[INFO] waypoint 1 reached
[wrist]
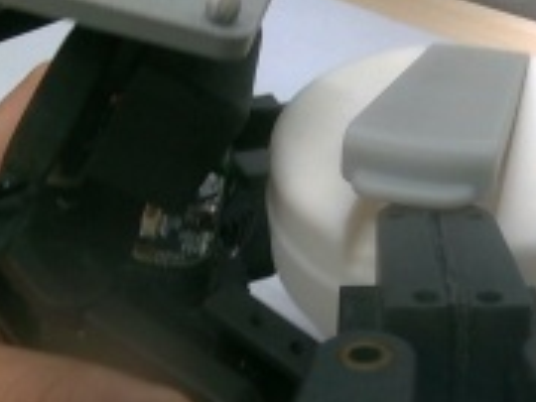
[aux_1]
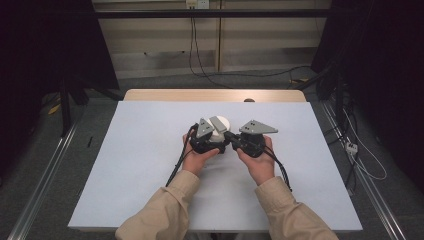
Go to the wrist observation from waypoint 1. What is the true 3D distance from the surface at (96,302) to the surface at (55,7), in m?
0.051 meters
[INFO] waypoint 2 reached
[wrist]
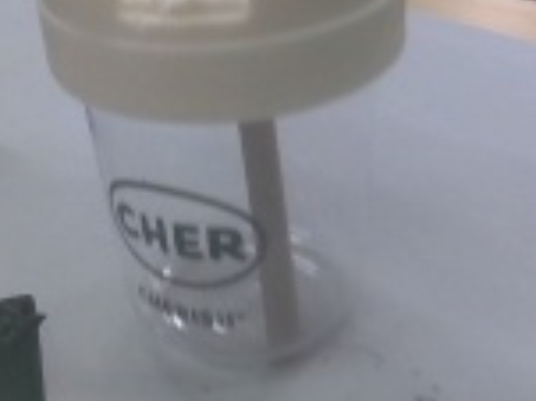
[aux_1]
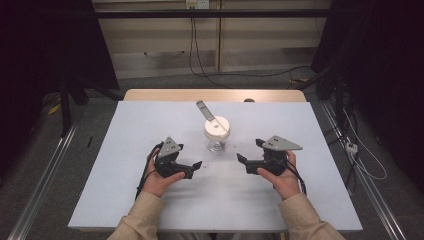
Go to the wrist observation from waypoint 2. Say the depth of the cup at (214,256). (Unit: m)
0.186 meters
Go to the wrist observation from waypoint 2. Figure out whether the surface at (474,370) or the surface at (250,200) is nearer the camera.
The surface at (250,200)
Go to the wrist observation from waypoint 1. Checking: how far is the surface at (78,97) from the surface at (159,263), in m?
0.035 meters
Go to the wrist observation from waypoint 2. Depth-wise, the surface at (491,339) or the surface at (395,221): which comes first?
The surface at (491,339)
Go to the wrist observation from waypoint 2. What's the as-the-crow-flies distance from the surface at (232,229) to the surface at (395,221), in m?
0.103 meters
